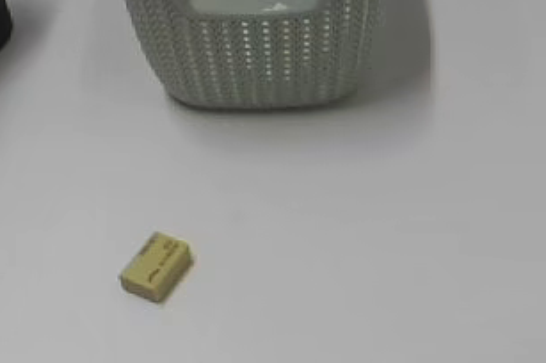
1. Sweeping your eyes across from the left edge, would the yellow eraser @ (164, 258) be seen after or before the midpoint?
before
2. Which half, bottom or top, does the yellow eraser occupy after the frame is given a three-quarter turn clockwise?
bottom
